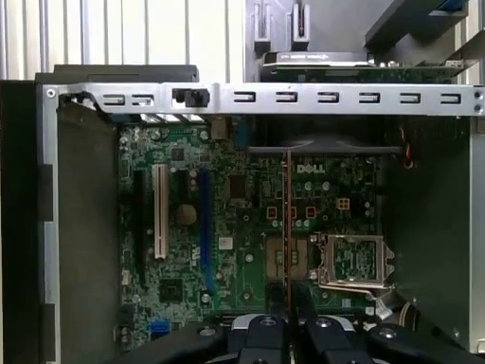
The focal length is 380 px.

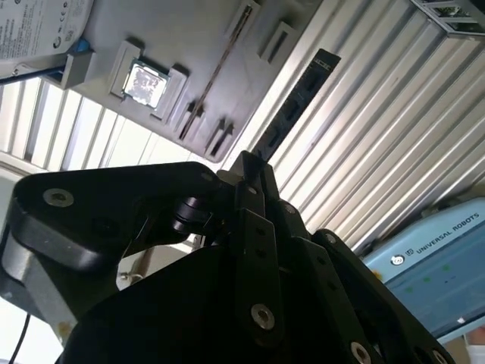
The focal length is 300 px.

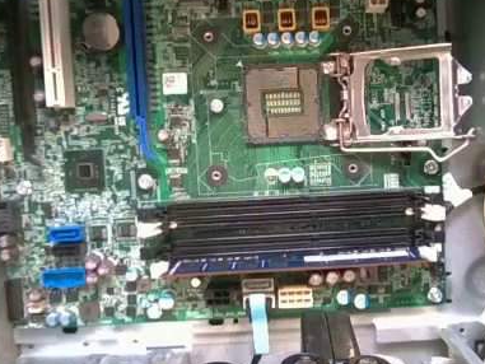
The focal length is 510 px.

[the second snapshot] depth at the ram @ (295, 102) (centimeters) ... 13.7
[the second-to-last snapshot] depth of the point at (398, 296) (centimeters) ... 41.2
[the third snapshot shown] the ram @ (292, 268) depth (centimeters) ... 25.0
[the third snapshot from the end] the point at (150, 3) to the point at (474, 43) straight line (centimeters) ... 29.0
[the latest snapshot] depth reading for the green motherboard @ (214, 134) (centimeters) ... 27.6
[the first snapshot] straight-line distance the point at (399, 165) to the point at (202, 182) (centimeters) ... 17.7
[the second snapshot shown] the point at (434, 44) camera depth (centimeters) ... 28.3
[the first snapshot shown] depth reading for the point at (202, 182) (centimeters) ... 35.3
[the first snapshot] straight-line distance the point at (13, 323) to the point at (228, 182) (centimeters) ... 20.1
